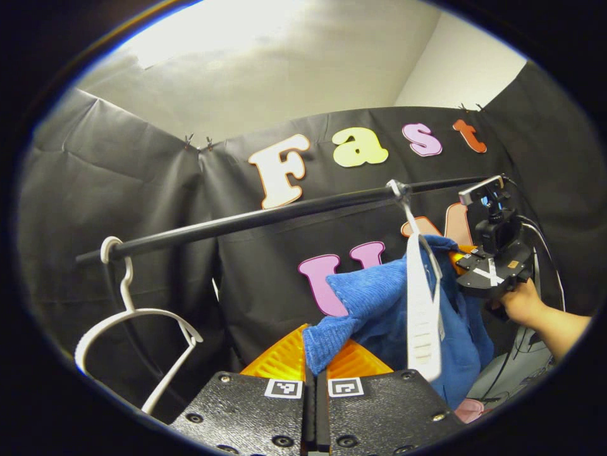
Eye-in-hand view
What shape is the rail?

A long, thin, straight rod

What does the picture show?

A gripper with orange fingers holds a blue garment near a dark rail with white hangers, in front of a black backdrop with colourful letters.

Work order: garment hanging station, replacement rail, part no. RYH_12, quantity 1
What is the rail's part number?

The rail's part number is RYH_12.

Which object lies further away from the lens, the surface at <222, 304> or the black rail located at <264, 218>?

The surface at <222, 304> is more distant.

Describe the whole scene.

Two white hangers hang from a dark rail in front of black sheeting decorated with colourful letters. A gripper in the foreground holds part of a blue garment, while a person's hand on the right holds another black device with an orange tip by the cloth.

